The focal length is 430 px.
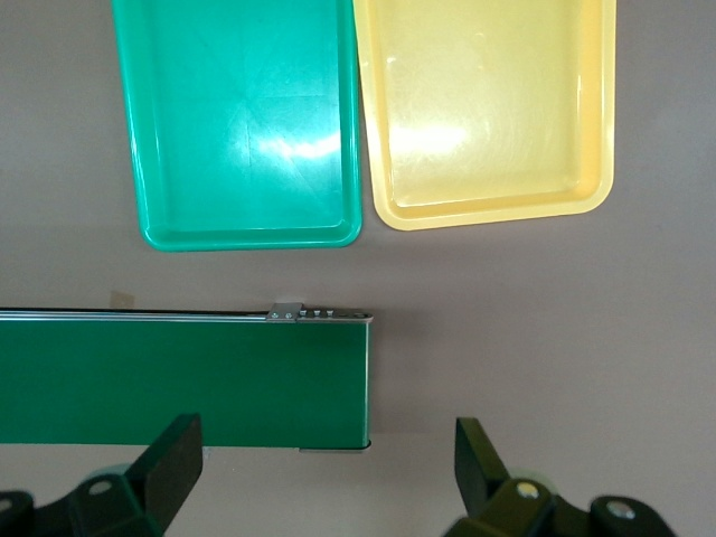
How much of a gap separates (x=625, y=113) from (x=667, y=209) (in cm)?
12.4

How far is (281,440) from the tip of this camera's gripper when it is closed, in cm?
36.2

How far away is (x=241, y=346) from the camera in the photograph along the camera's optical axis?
469 mm

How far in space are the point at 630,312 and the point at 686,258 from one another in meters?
0.090

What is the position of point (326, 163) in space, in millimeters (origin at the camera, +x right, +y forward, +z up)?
(-40, 498, 122)

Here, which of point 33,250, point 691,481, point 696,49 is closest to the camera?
point 696,49

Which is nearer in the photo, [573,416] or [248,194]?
[248,194]

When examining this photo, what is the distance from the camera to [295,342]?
468mm

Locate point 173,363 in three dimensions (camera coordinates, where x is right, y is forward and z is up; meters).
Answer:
(-0.205, 0.473, -0.102)

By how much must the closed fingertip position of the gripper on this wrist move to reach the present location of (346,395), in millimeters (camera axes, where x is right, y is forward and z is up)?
(-5, 318, -80)

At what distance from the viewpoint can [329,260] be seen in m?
0.520

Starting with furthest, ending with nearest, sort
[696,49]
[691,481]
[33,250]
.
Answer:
[691,481], [33,250], [696,49]

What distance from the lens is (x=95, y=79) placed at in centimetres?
48.3

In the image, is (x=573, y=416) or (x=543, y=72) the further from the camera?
(x=573, y=416)

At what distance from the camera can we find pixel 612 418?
55.9cm

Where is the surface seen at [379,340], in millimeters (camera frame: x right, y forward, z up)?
(24, 540, -88)

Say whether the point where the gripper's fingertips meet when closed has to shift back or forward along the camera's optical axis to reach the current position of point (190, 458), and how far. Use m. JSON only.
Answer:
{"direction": "back", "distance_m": 0.022}

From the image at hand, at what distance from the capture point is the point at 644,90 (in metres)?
0.480

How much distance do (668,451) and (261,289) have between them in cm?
57.2

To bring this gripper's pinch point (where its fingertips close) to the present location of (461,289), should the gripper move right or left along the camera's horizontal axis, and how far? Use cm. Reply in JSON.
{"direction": "right", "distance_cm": 13.3}

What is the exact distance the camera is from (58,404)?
19.05 inches

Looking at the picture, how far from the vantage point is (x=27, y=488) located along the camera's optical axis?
0.583m

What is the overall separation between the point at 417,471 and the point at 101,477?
533 mm

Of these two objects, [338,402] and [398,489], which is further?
[398,489]

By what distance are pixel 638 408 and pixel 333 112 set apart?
1.751 feet

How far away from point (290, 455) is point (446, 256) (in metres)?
0.333

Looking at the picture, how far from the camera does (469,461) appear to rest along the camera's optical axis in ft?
0.422
